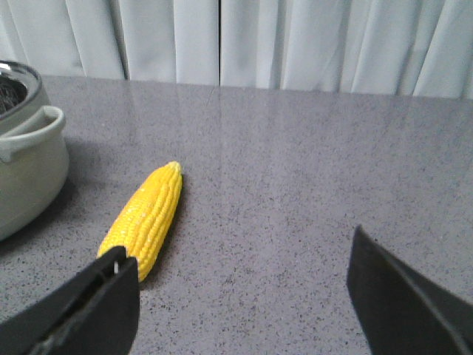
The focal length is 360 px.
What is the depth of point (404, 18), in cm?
63.8
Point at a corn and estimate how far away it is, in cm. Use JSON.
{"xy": [140, 227], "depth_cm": 34.1}
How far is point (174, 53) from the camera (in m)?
0.723
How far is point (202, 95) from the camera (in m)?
0.701
